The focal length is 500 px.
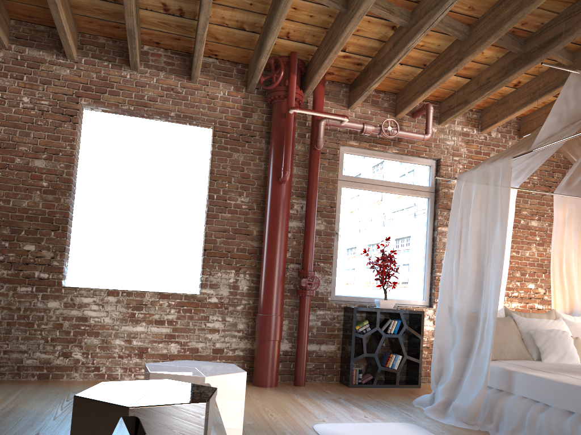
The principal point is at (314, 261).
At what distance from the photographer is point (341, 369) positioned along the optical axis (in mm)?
5498

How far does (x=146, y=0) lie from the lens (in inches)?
171

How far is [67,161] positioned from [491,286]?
406cm

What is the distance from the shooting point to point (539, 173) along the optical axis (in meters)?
6.47

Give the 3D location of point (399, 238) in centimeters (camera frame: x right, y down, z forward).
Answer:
(99, -27, 593)

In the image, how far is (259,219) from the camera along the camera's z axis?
5354 millimetres

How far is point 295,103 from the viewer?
5223mm

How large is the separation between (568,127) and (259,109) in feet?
9.96

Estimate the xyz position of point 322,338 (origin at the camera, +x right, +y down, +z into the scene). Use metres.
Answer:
(0.08, 0.86, 5.51)

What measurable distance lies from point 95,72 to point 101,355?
278 cm

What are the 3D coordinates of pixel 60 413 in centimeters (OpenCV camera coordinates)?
(-180, 109, 355)

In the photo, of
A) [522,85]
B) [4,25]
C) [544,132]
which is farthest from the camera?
[522,85]

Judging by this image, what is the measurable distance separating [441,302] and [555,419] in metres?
1.50

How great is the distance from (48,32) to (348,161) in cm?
329

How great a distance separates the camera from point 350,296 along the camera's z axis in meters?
5.70

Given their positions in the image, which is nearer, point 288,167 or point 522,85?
point 288,167

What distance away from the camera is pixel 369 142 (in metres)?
5.78

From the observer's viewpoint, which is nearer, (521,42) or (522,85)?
(521,42)

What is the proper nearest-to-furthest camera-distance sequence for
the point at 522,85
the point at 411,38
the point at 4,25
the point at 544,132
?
the point at 544,132 → the point at 411,38 → the point at 4,25 → the point at 522,85

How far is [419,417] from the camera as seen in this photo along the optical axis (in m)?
4.12

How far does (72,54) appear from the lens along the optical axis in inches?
188

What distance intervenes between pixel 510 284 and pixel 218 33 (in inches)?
175

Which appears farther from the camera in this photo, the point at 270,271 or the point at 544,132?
the point at 270,271
